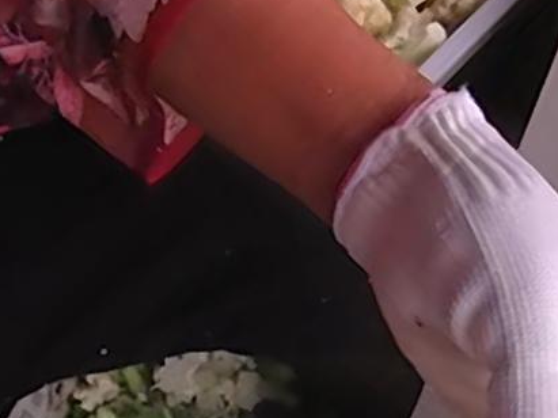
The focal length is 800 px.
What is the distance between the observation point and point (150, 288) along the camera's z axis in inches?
15.93

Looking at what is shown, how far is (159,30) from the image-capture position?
0.312m

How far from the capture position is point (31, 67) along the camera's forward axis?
373 mm

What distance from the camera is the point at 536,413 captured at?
0.194m

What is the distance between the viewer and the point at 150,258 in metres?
0.398

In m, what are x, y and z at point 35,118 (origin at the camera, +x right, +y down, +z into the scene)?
(-0.111, -0.039, 0.378)

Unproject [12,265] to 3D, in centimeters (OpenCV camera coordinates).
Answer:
(-12.6, 2.8, 38.5)

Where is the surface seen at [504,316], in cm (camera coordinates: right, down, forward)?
(5.8, 2.8, 20.3)

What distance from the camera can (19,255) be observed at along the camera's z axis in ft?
1.264

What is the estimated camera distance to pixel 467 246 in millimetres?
216

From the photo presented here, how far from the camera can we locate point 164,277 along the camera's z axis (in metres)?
0.405

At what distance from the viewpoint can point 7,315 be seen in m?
0.385
